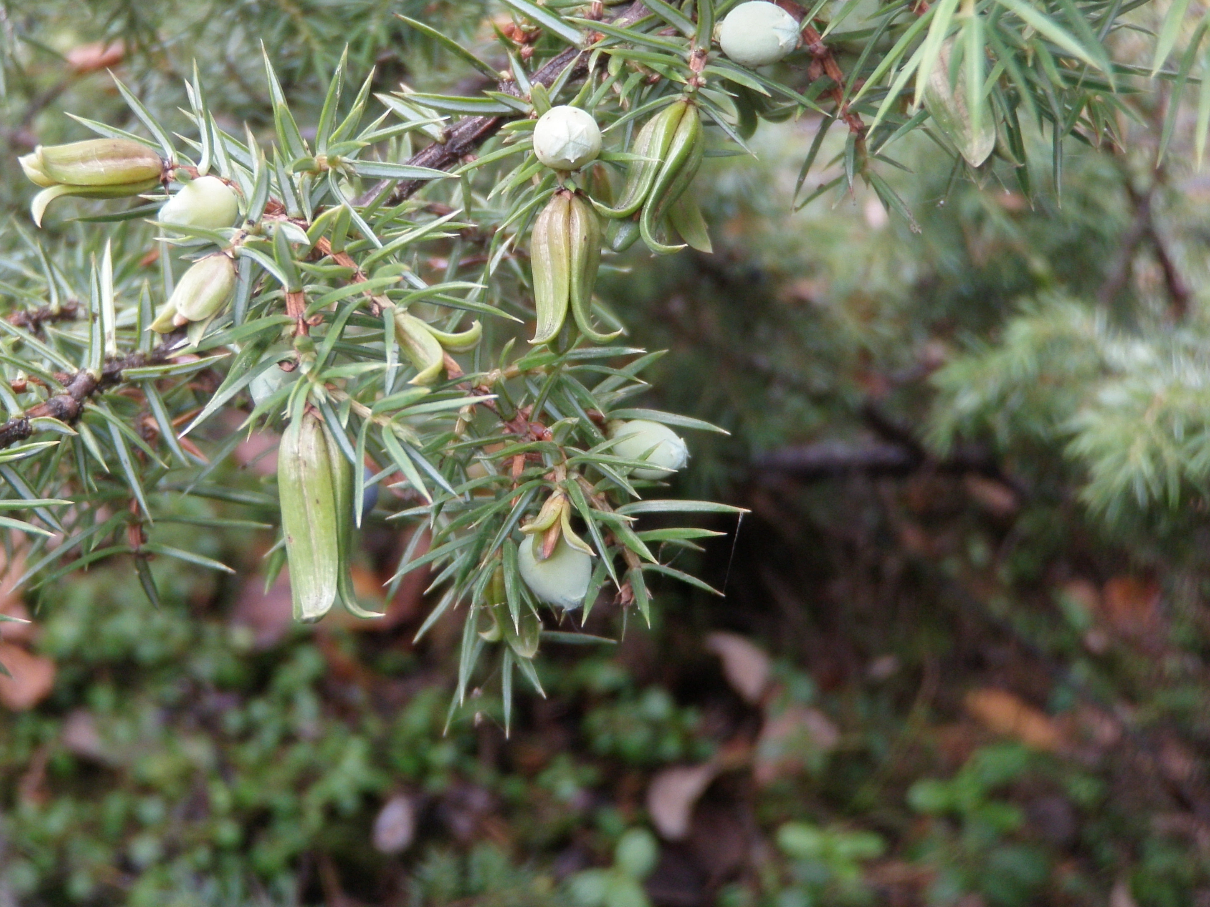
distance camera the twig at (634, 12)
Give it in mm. approximately 94 millimeters
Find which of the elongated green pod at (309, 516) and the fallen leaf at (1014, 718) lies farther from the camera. the fallen leaf
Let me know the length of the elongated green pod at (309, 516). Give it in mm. approximately 14 millimeters
